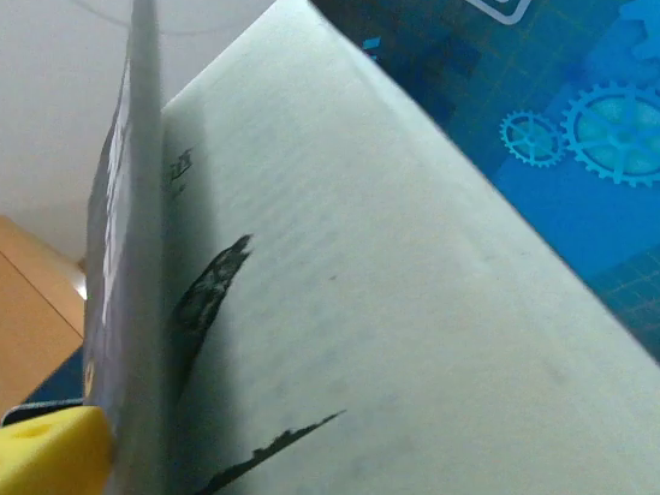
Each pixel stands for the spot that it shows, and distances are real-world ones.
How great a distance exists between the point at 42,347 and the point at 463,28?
1657mm

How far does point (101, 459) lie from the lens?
0.089 m

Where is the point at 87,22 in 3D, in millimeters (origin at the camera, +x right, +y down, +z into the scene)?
(-772, -716, 1479)

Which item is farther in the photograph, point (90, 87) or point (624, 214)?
point (90, 87)

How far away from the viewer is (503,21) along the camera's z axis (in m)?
0.473

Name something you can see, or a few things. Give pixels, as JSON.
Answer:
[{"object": "page block", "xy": [391, 323]}]

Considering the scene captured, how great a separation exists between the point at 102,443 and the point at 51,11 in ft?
5.505

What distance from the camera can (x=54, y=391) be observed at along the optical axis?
742 millimetres

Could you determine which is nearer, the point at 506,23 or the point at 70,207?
the point at 506,23

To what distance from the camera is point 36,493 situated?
0.229ft

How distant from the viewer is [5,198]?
5.697 feet

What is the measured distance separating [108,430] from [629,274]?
663mm

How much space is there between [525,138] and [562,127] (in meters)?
0.050

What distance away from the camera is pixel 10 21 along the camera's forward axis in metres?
1.318

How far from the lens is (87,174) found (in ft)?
6.402

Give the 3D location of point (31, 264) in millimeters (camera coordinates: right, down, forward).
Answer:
(-1095, 64, 1691)

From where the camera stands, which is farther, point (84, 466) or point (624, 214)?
point (624, 214)

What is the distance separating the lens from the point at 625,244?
56.9 centimetres
